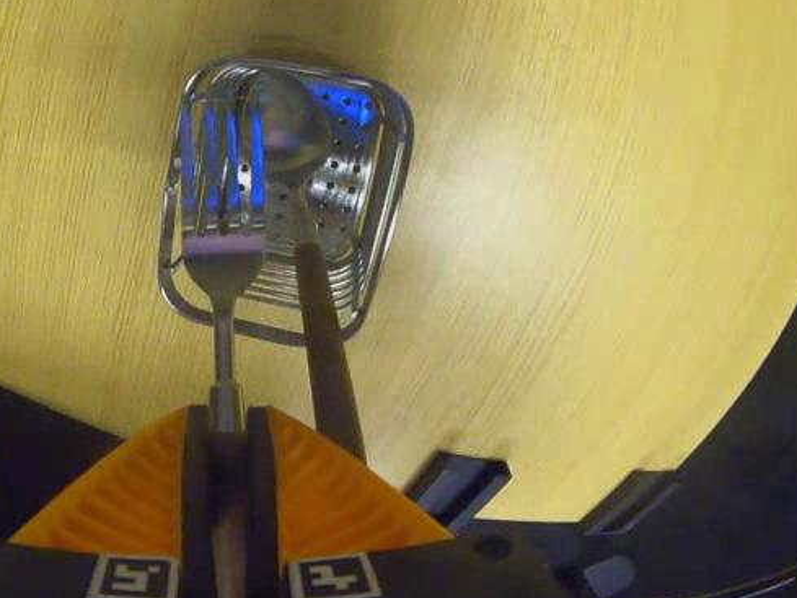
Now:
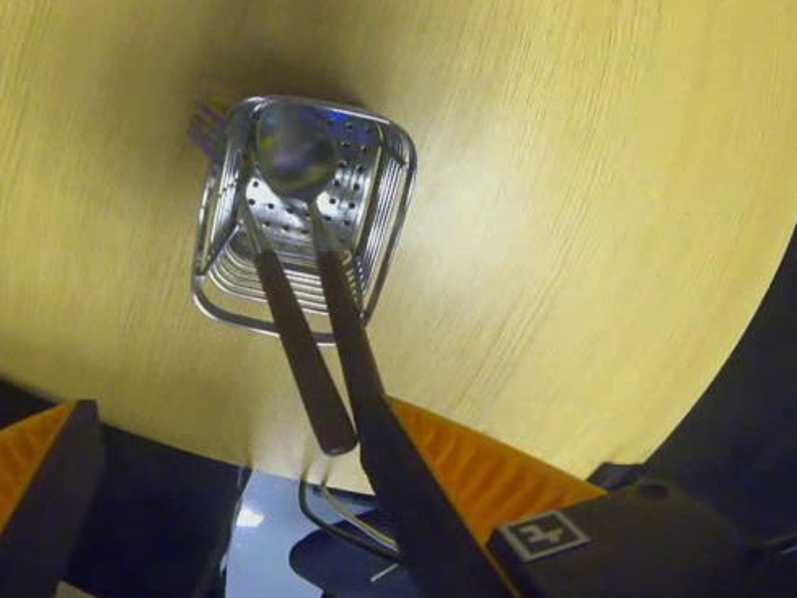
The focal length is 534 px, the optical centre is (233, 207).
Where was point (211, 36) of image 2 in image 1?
[193, 11]
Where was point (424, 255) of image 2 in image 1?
[437, 243]
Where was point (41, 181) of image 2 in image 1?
[23, 173]
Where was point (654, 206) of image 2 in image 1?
[686, 186]
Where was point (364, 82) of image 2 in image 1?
[362, 55]
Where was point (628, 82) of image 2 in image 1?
[652, 49]
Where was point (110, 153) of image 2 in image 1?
[91, 141]
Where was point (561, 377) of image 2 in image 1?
[589, 378]
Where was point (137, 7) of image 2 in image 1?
out of view
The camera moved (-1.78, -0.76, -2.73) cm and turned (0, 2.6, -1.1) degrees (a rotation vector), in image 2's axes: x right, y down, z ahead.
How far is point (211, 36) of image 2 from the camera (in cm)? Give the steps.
Match in image 1: (193, 11)
Lens distortion: too large to triangulate
Depth by eye ~ 29.1 cm
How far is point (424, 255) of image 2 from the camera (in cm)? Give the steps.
Match in image 1: (437, 243)
Lens distortion: too large to triangulate
Depth by eye ~ 29.4 cm
